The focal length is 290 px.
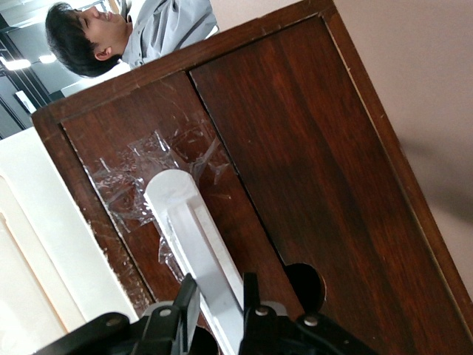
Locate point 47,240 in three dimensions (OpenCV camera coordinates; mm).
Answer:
(-117, 36, 175)

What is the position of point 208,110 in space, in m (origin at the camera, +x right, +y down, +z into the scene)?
(-0.020, -0.047, 0.192)

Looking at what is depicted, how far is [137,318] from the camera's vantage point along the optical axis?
0.595 ft

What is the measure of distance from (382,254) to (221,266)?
0.14m

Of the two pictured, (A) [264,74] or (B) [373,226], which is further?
(B) [373,226]

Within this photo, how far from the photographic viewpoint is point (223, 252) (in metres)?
0.17

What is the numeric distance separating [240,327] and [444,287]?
186mm

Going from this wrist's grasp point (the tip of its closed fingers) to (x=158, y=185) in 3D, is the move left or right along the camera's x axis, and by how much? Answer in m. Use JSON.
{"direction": "left", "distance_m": 0.037}

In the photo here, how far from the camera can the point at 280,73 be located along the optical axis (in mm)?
204

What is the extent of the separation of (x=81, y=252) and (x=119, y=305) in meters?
0.04

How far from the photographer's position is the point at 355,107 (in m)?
0.22

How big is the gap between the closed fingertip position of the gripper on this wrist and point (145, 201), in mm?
64

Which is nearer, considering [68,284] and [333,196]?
[68,284]

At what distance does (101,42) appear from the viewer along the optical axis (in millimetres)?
1012

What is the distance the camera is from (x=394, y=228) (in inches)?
8.93

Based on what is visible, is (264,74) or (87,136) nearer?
(87,136)

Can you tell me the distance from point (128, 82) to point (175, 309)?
0.14 m

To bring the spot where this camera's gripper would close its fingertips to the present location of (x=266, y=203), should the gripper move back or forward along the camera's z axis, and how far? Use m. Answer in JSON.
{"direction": "forward", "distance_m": 0.038}

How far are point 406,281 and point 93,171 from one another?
0.25 meters

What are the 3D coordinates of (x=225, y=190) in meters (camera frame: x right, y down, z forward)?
(-0.009, 0.006, 0.193)

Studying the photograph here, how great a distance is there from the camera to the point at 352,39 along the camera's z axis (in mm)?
216

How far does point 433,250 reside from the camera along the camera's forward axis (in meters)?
0.23

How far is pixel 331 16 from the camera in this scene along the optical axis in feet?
0.70

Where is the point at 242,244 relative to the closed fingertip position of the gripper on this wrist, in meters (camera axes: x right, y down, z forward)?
(0.015, -0.010, 0.032)

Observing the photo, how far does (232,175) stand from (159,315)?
10.4cm
